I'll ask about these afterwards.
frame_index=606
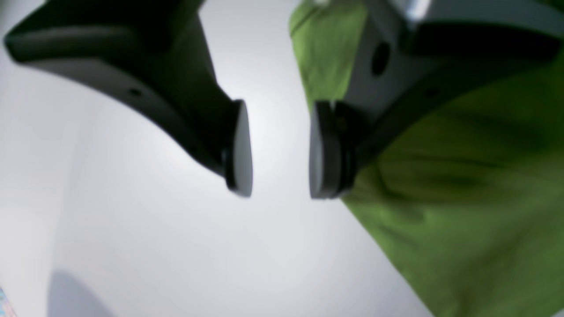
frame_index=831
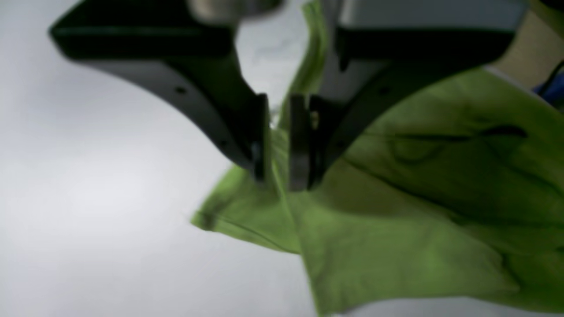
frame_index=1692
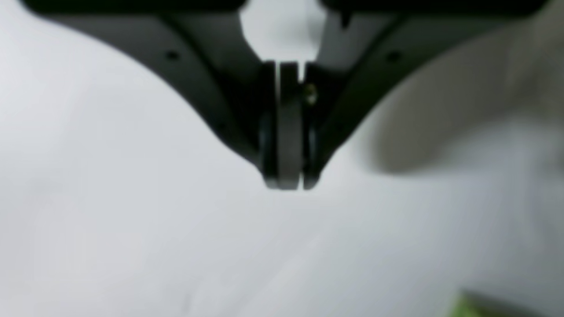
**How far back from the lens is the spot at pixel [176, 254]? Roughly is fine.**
The spot at pixel [176, 254] sits 0.18 m from the camera.

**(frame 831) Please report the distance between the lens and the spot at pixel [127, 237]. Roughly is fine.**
The camera's distance to the spot at pixel [127, 237] comes out to 0.18 m.

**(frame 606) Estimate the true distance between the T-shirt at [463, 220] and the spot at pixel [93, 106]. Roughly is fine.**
The Euclidean distance from the T-shirt at [463, 220] to the spot at pixel [93, 106] measures 0.32 m.

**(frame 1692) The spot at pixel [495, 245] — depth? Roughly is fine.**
As far as I can tell, the spot at pixel [495, 245] is 0.21 m from the camera.

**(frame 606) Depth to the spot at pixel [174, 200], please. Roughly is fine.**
In camera coordinates, the spot at pixel [174, 200] has a depth of 0.21 m.

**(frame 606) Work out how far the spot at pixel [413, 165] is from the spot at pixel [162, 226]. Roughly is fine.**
A straight line from the spot at pixel [413, 165] to the spot at pixel [162, 226] would be 0.21 m long.

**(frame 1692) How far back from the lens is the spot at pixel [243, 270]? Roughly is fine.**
The spot at pixel [243, 270] lies at roughly 0.19 m from the camera.

